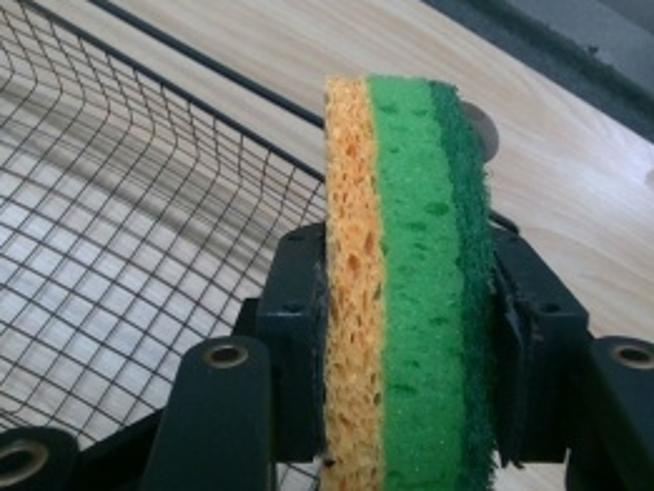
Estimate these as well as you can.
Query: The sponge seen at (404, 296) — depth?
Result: 3.2 inches.
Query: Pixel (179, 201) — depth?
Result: 11.4 inches.
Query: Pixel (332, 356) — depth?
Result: 3.2 inches.
